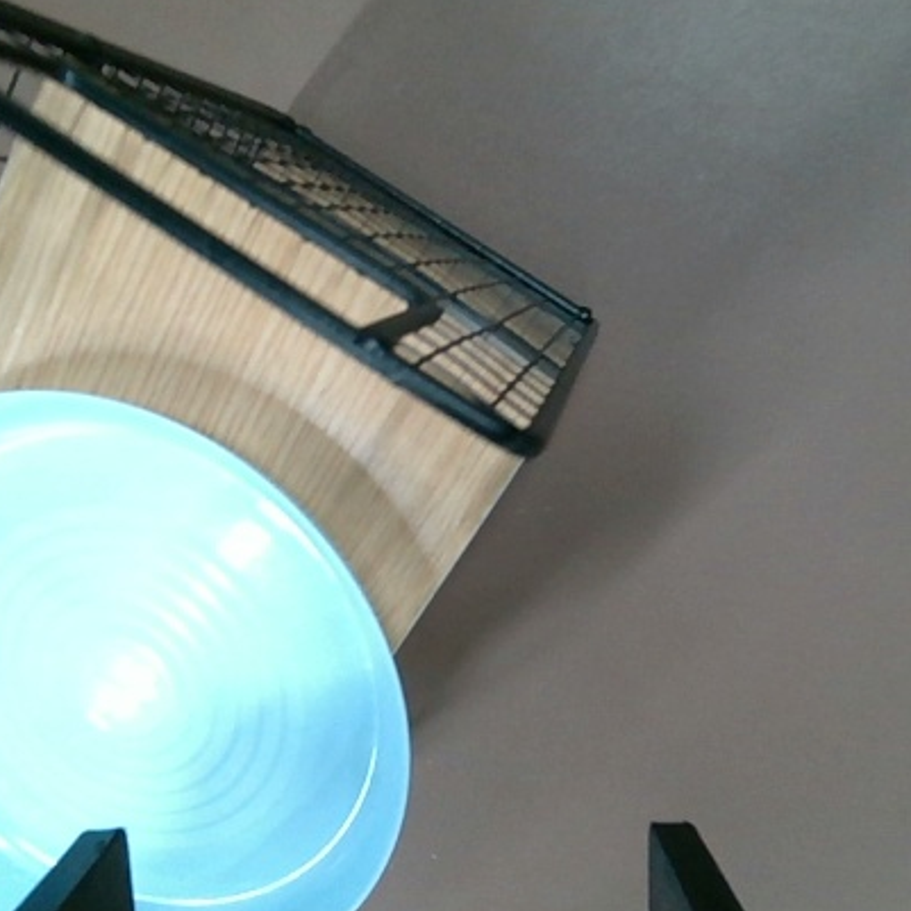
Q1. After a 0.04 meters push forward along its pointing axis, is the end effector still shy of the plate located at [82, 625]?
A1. Yes

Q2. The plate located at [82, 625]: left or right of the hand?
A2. Left

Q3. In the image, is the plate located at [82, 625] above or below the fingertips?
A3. Above

